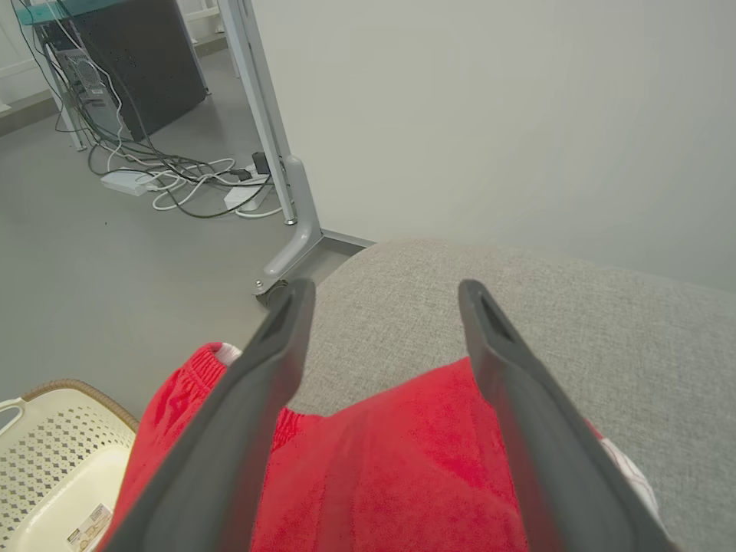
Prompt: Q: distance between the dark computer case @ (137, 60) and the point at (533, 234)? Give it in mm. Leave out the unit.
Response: 1718

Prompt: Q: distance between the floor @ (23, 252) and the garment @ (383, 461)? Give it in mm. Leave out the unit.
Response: 1455

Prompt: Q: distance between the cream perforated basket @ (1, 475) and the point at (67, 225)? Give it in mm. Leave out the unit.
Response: 943

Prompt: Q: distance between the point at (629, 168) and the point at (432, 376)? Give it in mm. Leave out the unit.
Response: 445

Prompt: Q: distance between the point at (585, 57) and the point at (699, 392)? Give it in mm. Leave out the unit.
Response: 382

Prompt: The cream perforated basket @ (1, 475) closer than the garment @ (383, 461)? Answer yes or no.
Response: no

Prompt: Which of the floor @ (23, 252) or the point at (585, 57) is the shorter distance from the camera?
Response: point at (585, 57)

